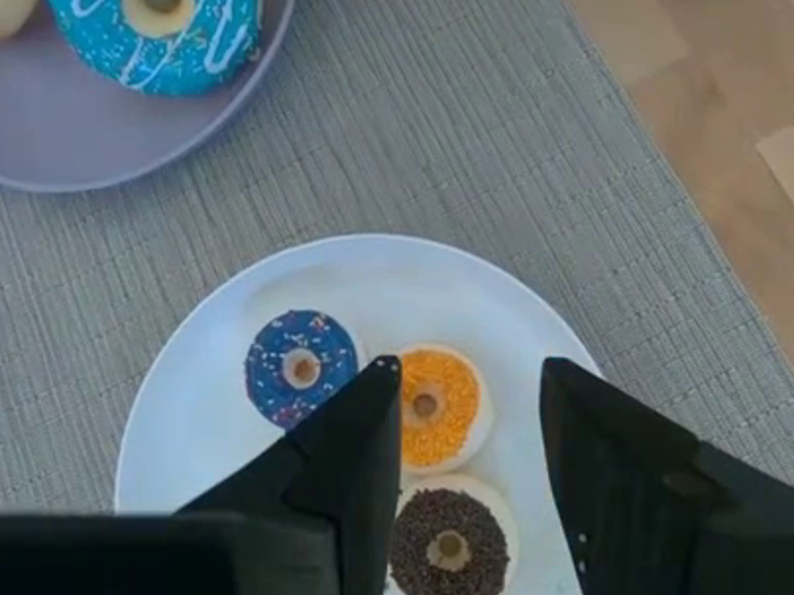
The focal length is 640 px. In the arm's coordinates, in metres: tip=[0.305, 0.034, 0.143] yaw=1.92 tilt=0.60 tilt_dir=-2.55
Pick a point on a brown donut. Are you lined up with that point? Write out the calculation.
Brown donut: at (449, 550)
Going straight down, the gripper lands at: (504, 420)
Error right in the picture ≈ -0.021 m
Error up in the picture ≈ -0.046 m
Picture right, in the arm's axes = (cos(yaw), sin(yaw)) = (cos(1.92), sin(1.92)) = (-0.342, 0.940)
Picture up, in the arm's axes = (-sin(yaw), cos(yaw)) = (-0.940, -0.342)
Move = error right × picture right + error up × picture up = -0.021 × (-0.342, 0.940) + (-0.046) × (-0.940, -0.342) = (0.050, -0.004) m
Goal = tip + move = (0.305, 0.034) + (0.050, -0.004) = (0.355, 0.030) m
Length of the move = √(0.050² + (-0.004)²) = 0.050 m
Lined up (within 0.02 m)? 0.050 ≥ 0.02, so no
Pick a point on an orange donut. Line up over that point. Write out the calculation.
Orange donut: at (439, 405)
Going straight down, the gripper lands at: (504, 420)
Error right in the picture ≈ -0.024 m
Error up in the picture ≈ 0.004 m
Picture right, in the arm's axes = (cos(yaw), sin(yaw)) = (cos(1.92), sin(1.92)) = (-0.342, 0.940)
Picture up, in the arm's axes = (-sin(yaw), cos(yaw)) = (-0.940, -0.342)
Move = error right × picture right + error up × picture up = -0.024 × (-0.342, 0.940) + 0.004 × (-0.940, -0.342) = (0.004, -0.024) m
Goal = tip + move = (0.305, 0.034) + (0.004, -0.024) = (0.309, 0.010) m
Length of the move = √(0.004² + (-0.024)²) = 0.024 m
Lined up to begin with (within 0.02 m)? 0.024 ≥ 0.02, so no
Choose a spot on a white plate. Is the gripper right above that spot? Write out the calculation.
White plate: at (183, 427)
Going straight down, the gripper lands at: (504, 420)
Error right in the picture ≈ -0.131 m
Error up in the picture ≈ -0.003 m
Picture right, in the arm's axes = (cos(yaw), sin(yaw)) = (cos(1.92), sin(1.92)) = (-0.342, 0.940)
Picture up, in the arm's axes = (-sin(yaw), cos(yaw)) = (-0.940, -0.342)
Move = error right × picture right + error up × picture up = -0.131 × (-0.342, 0.940) + (-0.003) × (-0.940, -0.342) = (0.048, -0.122) m
Goal = tip + move = (0.305, 0.034) + (0.048, -0.122) = (0.353, -0.088) m
Length of the move = √(0.048² + (-0.122)²) = 0.131 m
Lined up (within 0.02 m)? 0.131 ≥ 0.02, so no
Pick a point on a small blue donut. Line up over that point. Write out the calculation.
Small blue donut: at (303, 364)
Going straight down, the gripper lands at: (504, 420)
Error right in the picture ≈ -0.078 m
Error up in the picture ≈ 0.021 m
Picture right, in the arm's axes = (cos(yaw), sin(yaw)) = (cos(1.92), sin(1.92)) = (-0.342, 0.940)
Picture up, in the arm's axes = (-sin(yaw), cos(yaw)) = (-0.940, -0.342)
Move = error right × picture right + error up × picture up = -0.078 × (-0.342, 0.940) + 0.021 × (-0.940, -0.342) = (0.007, -0.081) m
Goal = tip + move = (0.305, 0.034) + (0.007, -0.081) = (0.312, -0.047) m
Length of the move = √(0.007² + (-0.081)²) = 0.081 m
Lined up to begin with (within 0.02 m)? 0.081 ≥ 0.02, so no
